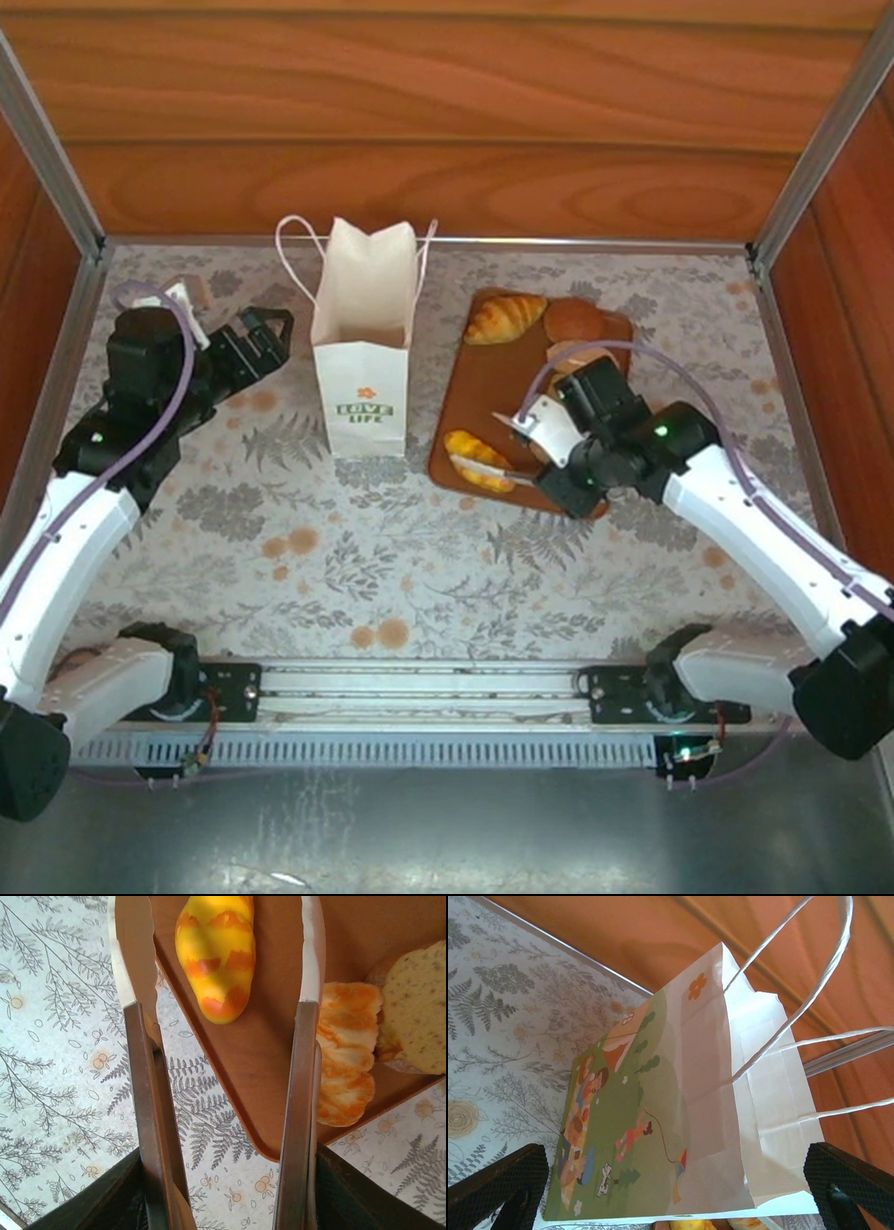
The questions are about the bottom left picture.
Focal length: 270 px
Prompt: Left or right of the claw is the brown board at pixel (x=272, y=1090)? Answer in a sentence.
Response: Aligning the TCP with the brown board at pixel (x=272, y=1090) requires a shift to the right.

Prompt: Is the gap between the fingertips and the yellow striped bread at pixel (x=217, y=958) smaller than 13 inches? Answer yes or no.
Response: Yes.

Prompt: remaining end effector advance to the brown board at pixel (x=272, y=1090)? Answer in a sentence.
Response: Measured along the approach axis, the fingertips are short of the brown board at pixel (x=272, y=1090) by 5.2 inches.

